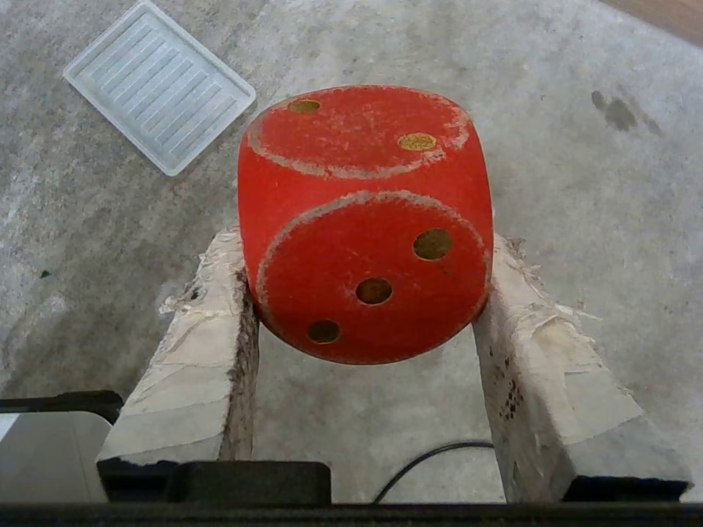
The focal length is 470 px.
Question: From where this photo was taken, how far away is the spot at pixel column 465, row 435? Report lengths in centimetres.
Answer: I'd say 60.4 cm.

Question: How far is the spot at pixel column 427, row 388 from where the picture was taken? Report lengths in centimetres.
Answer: Estimated at 61.6 cm.

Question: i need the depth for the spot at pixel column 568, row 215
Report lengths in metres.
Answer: It's roughly 0.662 m from the lens.

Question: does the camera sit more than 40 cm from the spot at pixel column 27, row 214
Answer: Yes.

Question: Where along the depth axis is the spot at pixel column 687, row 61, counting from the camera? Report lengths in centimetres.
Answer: I'd say 71.3 cm.

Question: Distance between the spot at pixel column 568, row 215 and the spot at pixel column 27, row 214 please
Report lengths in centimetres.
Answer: 78.2 cm or so.

